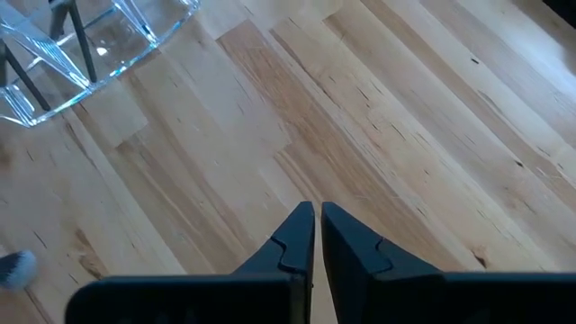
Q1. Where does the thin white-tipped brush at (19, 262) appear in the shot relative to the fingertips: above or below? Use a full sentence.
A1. The thin white-tipped brush at (19, 262) appears below the fingertips in the shot.

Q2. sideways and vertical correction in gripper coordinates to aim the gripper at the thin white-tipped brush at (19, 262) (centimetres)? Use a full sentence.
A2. Move the gripper 20.4 centimeters to the left and 8.1 centimeters down.

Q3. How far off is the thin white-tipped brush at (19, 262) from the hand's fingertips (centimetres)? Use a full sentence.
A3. Measured at the fingertips, my distance to the thin white-tipped brush at (19, 262) is 23.1 centimeters.

